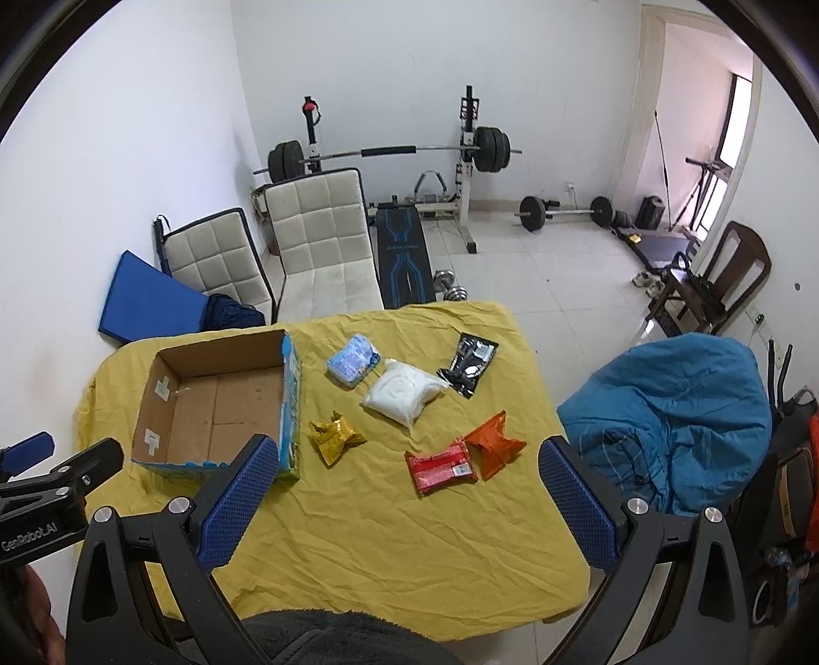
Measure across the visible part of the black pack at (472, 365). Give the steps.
True size ≈ 6.7 cm
Edge pixels: (454, 355), (484, 372)
Apparent size = √((484 − 454)² + (372 − 355)²) = 34 px
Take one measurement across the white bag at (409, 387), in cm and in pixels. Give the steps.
True size ≈ 10.4 cm
Edge pixels: (393, 420), (419, 369)
Apparent size = √((419 − 393)² + (420 − 369)²) = 57 px
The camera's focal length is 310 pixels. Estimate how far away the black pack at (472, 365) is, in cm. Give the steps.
Depth = focal length × true size ÷ apparent size = 310 × 6.7 ÷ 34 = 61.1 cm
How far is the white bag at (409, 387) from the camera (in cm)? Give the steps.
Depth = focal length × true size ÷ apparent size = 310 × 10.4 ÷ 57 = 56.6 cm
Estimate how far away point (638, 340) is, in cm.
152.2
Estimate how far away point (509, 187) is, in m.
2.164
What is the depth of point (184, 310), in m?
0.944
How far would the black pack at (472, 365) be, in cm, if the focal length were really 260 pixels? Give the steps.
Depth = focal length × true size ÷ apparent size = 260 × 6.7 ÷ 34 = 51.2 cm
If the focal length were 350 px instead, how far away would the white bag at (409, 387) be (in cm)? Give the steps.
Depth = focal length × true size ÷ apparent size = 350 × 10.4 ÷ 57 = 63.9 cm
